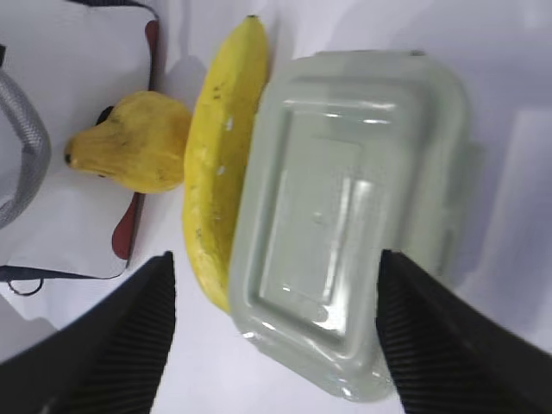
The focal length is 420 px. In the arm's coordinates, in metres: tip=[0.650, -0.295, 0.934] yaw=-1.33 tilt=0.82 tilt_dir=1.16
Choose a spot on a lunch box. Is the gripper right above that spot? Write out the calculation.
Lunch box: pixel (346, 215)
Going straight down, the gripper lands at: (367, 259)
Offset right in the picture ≈ -0.009 m
Offset up in the picture ≈ 0.018 m
Picture right, in the arm's axes = (cos(yaw), sin(yaw)) = (cos(-1.33), sin(-1.33)) = (0.238, -0.971)
Picture up, in the arm's axes = (-sin(yaw), cos(yaw)) = (0.971, 0.238)
Move = offset right · picture right + offset up · picture up = -0.009 · (0.238, -0.971) + 0.018 · (0.971, 0.238) = (0.015, 0.013) m
Goal = tip + move = (0.650, -0.295) + (0.015, 0.013) = (0.665, -0.282) m
Distance to move = √(0.015² + 0.013²) = 0.01985 m
Lined up (within 0.02 m)? 0.01985 < 0.02, so yes
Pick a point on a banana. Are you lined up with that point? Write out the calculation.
Banana: pixel (220, 155)
Going straight down, the gripper lands at: (367, 259)
Offset right in the picture ≈ -0.117 m
Offset up in the picture ≈ 0.053 m
Picture right, in the arm's axes = (cos(yaw), sin(yaw)) = (cos(-1.33), sin(-1.33)) = (0.238, -0.971)
Picture up, in the arm's axes = (-sin(yaw), cos(yaw)) = (0.971, 0.238)
Move = offset right · picture right + offset up · picture up = -0.117 · (0.238, -0.971) + 0.053 · (0.971, 0.238) = (0.024, 0.126) m
Goal = tip + move = (0.650, -0.295) + (0.024, 0.126) = (0.674, -0.169) m
Distance to move = √(0.024² + 0.126²) = 0.128 m
Lined up (within 0.02 m)? 0.128 ≥ 0.02, so no
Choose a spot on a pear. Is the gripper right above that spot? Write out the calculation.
Pear: pixel (133, 142)
Going straight down, the gripper lands at: (367, 259)
Offset right in the picture ≈ -0.173 m
Offset up in the picture ≈ 0.064 m
Picture right, in the arm's axes = (cos(yaw), sin(yaw)) = (cos(-1.33), sin(-1.33)) = (0.238, -0.971)
Picture up, in the arm's axes = (-sin(yaw), cos(yaw)) = (0.971, 0.238)
Move = offset right · picture right + offset up · picture up = -0.173 · (0.238, -0.971) + 0.064 · (0.971, 0.238) = (0.021, 0.183) m
Goal = tip + move = (0.650, -0.295) + (0.021, 0.183) = (0.671, -0.112) m
Distance to move = √(0.021² + 0.183²) = 0.184 m
Lined up (within 0.02 m)? 0.184 ≥ 0.02, so no
